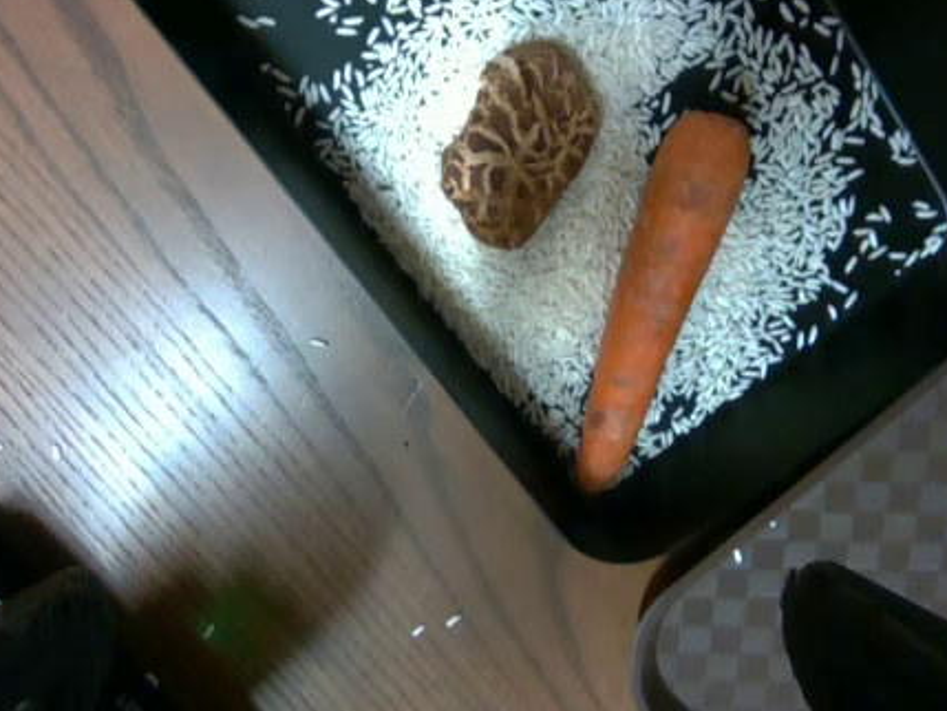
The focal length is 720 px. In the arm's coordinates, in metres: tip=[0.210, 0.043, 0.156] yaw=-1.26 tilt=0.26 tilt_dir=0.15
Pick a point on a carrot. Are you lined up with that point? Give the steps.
Carrot: pixel (700, 162)
Where the gripper would land: (427, 354)
Error right in the image ≈ 0.084 m
Error up in the image ≈ 0.065 m
Image right, in the arm's axes = (cos(yaw), sin(yaw)) = (cos(-1.26), sin(-1.26)) = (0.306, -0.952)
Image up, in the arm's axes = (-sin(yaw), cos(yaw)) = (0.952, 0.306)
Move = error right * image right + error up * image up = 0.084 * (0.306, -0.952) + 0.065 * (0.952, 0.306) = (0.088, -0.060) m
New position = tip + move = (0.210, 0.043) + (0.088, -0.060) = (0.298, -0.017) m
Length of the move = sqrt(0.088^2 + (-0.060)^2) = 0.107 m
Lined up (within 0.02 m)? 0.107 >= 0.02, so no
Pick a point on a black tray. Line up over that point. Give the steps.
Black tray: pixel (696, 491)
Where the gripper would land: (427, 354)
Error right in the image ≈ 0.099 m
Error up in the image ≈ -0.050 m
Image right, in the arm's axes = (cos(yaw), sin(yaw)) = (cos(-1.26), sin(-1.26)) = (0.306, -0.952)
Image up, in the arm's axes = (-sin(yaw), cos(yaw)) = (0.952, 0.306)
Move = error right * image right + error up * image up = 0.099 * (0.306, -0.952) + (-0.050) * (0.952, 0.306) = (-0.017, -0.110) m
New position = tip + move = (0.210, 0.043) + (-0.017, -0.110) = (0.193, -0.067) m
Length of the move = sqrt((-0.017)^2 + (-0.110)^2) = 0.111 m
Lined up before the move (within 0.02 m)? 0.111 >= 0.02, so no
